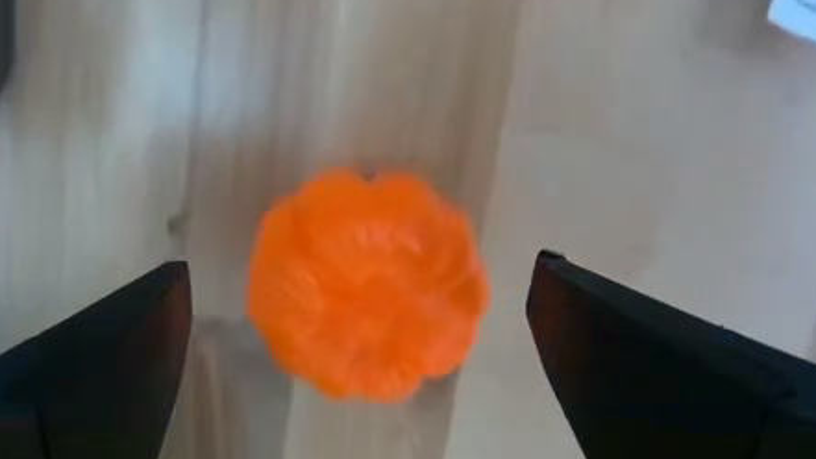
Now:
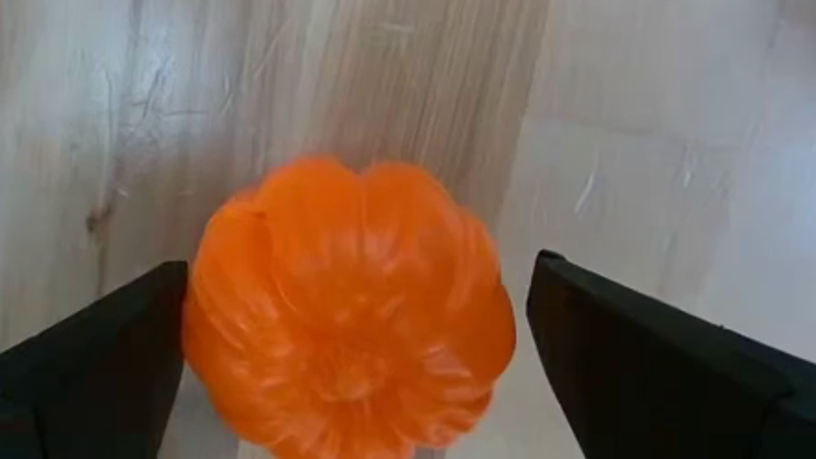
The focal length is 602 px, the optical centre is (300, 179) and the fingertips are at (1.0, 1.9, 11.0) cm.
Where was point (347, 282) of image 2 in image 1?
[362, 258]
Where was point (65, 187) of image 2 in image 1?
[152, 200]
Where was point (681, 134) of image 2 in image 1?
[630, 139]
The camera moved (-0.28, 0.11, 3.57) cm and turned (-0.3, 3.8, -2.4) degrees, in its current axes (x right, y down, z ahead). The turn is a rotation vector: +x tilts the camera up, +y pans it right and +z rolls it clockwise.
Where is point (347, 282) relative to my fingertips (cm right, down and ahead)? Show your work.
Same point in image 1: (362, 258)
Lens distortion: small
Corrected for the turn = (362, 258) rotated by (0.3, -3.8, 2.4) degrees = (319, 256)
Parallax in x = 319 − 347 = -28 px
Pixels from centre = 319 − 300 = 19 px
Depth = (focal length × move right − pixels from centre × move ahead) / parallax = (602 × (-0.28) − 19 × 3.57) / (-28) = (-168.56 − 67.83) / (-28) = -236.39 / (-28) = 8.4 cm
Right of the camera = (x − centre x) × depth / focal length = (347 − 300) × 8.4 / 602 = 0.7 cm
Down from the camera = (y − centre y) × depth / focal length = (282 − 179) × 8.4 / 602 = 1.4 cm
Offset = (right, down, depth) − fingertips = (0.7, 1.4, 8.4) − (1.0, 1.9, 11.0) = (-0.3, -0.5, -2.6) cm
Between the fingers? maybe
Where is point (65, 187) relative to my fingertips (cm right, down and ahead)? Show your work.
Same point in image 1: (152, 200)
Lens distortion: small
Corrected for the turn = (152, 200) rotated by (0.3, -3.8, 2.4) degrees = (108, 190)
Parallax in x = 108 − 65 = 43 px
Pixels from centre = 108 − 300 = -192 px
Depth = (focal length × move right − pixels from centre × move ahead) / parallax = (602 × (-0.28) − (-192) × 3.57) / 43 = (-168.56 − (-685.44)) / 43 = 516.88 / 43 = 12.0 cm
Right of the camera = (x − centre x) × depth / focal length = (65 − 300) × 12.0 / 602 = -4.7 cm
Down from the camera = (y − centre y) × depth / focal length = (187 − 179) × 12.0 / 602 = 0.2 cm
Offset = (right, down, depth) − fingertips = (-4.7, 0.2, 12.0) − (1.0, 1.9, 11.0) = (-5.7, -1.7, 1.0) cm
Between the fingers? no
